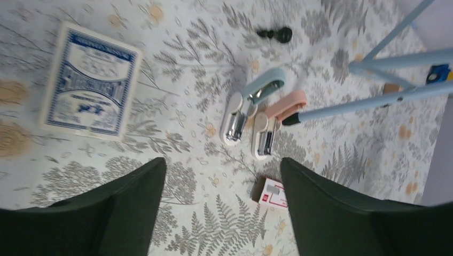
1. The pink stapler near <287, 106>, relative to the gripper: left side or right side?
right
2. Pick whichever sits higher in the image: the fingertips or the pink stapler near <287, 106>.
the pink stapler near <287, 106>
